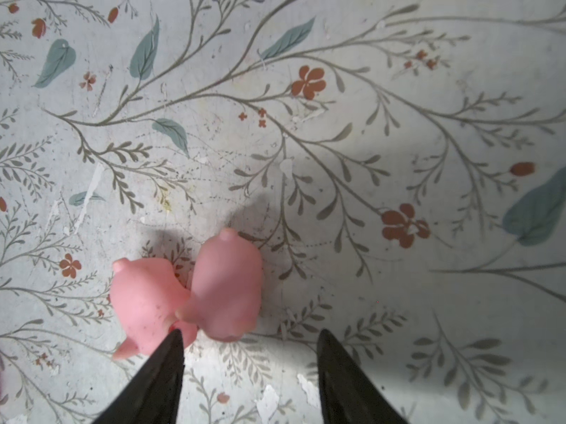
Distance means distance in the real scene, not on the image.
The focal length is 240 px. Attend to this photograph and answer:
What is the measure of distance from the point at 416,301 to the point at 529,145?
7.5 cm

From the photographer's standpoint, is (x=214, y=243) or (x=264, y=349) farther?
(x=264, y=349)

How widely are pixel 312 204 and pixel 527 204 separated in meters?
0.085

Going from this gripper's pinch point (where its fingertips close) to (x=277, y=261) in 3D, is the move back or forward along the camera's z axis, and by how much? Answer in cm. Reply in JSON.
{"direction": "forward", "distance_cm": 2.3}

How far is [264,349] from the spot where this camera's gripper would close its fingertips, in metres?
0.029

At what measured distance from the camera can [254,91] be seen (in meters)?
0.117

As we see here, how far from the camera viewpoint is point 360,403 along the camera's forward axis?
0.224 feet

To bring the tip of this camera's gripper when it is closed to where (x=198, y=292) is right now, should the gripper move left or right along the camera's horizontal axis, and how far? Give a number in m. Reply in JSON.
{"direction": "left", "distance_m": 0.021}

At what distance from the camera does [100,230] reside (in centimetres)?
12.3

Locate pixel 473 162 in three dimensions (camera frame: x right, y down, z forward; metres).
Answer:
(0.079, -0.020, 0.112)

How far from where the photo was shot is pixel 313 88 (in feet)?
0.378

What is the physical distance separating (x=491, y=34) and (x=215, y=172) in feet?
0.432

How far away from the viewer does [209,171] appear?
119mm

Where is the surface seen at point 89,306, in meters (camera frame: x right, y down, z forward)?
(-0.112, 0.051, 0.124)

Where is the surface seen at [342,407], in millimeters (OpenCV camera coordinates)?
(18, 58, 80)

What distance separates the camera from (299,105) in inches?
4.56

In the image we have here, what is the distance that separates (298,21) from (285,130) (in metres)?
0.049

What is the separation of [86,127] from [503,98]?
0.670 feet

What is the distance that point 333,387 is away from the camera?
0.085 metres

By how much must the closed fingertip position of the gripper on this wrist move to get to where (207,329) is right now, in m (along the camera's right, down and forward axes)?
(-0.017, -0.003, 0.001)

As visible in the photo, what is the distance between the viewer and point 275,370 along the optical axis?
119 millimetres

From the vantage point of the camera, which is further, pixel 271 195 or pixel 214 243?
pixel 271 195

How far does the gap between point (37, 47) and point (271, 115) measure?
0.498 ft

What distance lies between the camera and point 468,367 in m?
0.114
